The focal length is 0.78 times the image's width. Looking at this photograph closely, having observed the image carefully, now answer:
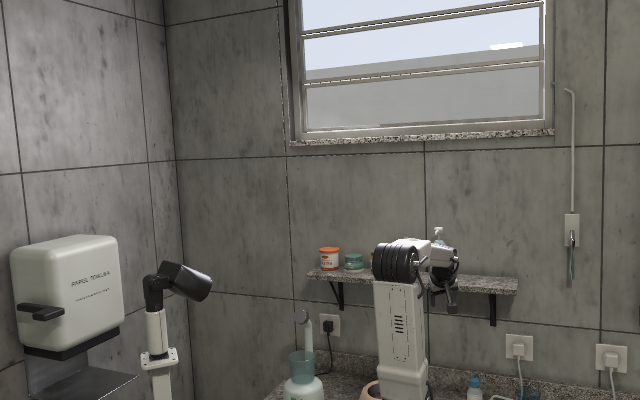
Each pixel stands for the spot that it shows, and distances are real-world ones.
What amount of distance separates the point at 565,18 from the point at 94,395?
178.7cm

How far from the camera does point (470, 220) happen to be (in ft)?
5.448

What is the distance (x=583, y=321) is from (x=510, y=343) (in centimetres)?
23.1

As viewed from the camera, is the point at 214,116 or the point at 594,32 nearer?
the point at 594,32

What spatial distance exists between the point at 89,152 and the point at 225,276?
2.377 feet

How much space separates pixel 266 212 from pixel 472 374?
944mm

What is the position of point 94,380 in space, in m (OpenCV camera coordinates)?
(-0.721, 0.577, 1.617)

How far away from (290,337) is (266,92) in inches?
37.86

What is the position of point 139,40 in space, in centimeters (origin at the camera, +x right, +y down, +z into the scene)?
(-69.4, -61.3, 194.2)

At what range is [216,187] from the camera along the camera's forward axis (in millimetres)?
2063

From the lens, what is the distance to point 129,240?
1901 millimetres

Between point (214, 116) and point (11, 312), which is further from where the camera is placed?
point (214, 116)

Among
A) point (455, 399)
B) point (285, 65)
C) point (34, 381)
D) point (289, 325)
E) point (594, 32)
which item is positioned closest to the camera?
point (594, 32)

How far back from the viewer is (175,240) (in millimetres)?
2135

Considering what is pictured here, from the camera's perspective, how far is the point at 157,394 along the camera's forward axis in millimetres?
855

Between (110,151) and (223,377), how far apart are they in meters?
1.059

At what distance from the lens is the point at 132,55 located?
191.0cm

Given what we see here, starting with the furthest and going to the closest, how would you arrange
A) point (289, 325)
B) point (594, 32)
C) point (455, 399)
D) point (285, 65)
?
point (289, 325) → point (285, 65) → point (455, 399) → point (594, 32)

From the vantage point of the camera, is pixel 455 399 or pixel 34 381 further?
pixel 455 399

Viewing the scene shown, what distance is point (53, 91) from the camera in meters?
1.607

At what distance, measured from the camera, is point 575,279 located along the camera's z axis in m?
1.553

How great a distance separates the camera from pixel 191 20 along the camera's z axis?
2.011 metres

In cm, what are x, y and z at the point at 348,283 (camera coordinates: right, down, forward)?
(10.6, 30.9, 187.3)
